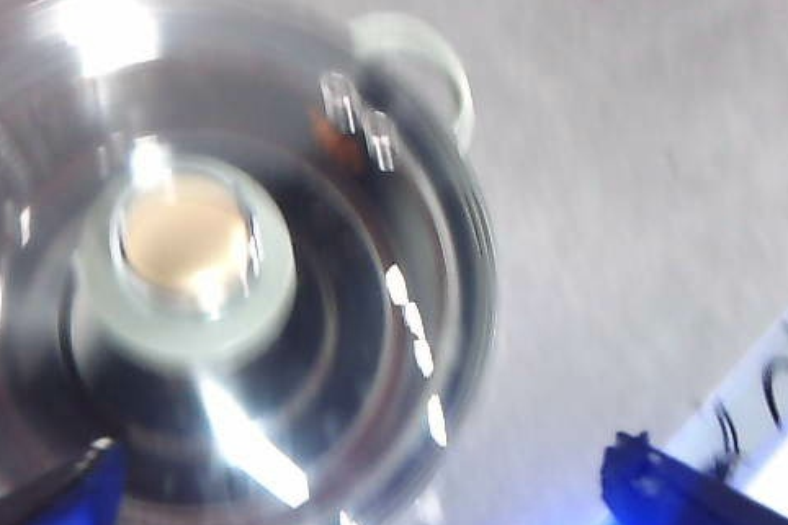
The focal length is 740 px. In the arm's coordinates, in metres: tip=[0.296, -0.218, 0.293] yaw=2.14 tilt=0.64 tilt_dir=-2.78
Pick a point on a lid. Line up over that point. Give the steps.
Lid: pixel (161, 221)
Spot straight below the gripper: (291, 496)
Offset right in the image ≈ -0.052 m
Offset up in the image ≈ 0.081 m
Image right, in the arm's axes = (cos(yaw), sin(yaw)) = (cos(2.14), sin(2.14)) = (-0.539, 0.842)
Image up, in the arm's axes = (-sin(yaw), cos(yaw)) = (-0.842, -0.539)
Move = offset right · image right + offset up · image up = -0.052 · (-0.539, 0.842) + 0.081 · (-0.842, -0.539) = (-0.040, -0.087) m
Goal = tip + move = (0.296, -0.218) + (-0.040, -0.087) = (0.256, -0.305) m
Length of the move = √((-0.040)² + (-0.087)²) = 0.096 m
Lined up before the move (within 0.02 m)? 0.096 ≥ 0.02, so no
